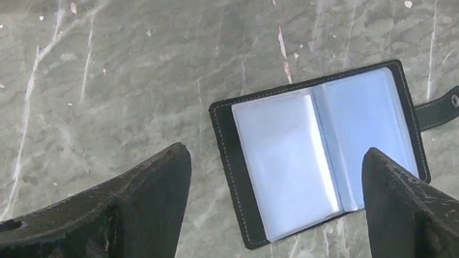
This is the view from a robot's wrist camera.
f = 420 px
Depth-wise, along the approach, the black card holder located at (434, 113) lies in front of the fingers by 13.2 cm.
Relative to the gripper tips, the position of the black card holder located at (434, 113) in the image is higher.
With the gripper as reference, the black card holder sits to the right.
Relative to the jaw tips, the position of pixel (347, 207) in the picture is lower.
